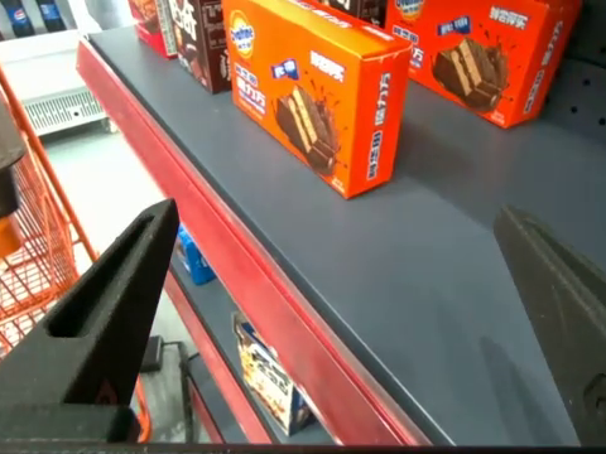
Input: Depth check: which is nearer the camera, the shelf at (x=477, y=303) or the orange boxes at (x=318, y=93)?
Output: the shelf
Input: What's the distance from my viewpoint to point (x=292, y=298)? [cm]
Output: 26.2 centimeters
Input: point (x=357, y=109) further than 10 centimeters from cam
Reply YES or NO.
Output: YES
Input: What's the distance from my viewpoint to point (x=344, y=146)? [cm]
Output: 29.7 centimeters
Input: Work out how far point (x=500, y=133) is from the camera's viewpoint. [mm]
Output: 376 millimeters
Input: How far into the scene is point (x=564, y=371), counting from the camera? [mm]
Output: 91 millimeters
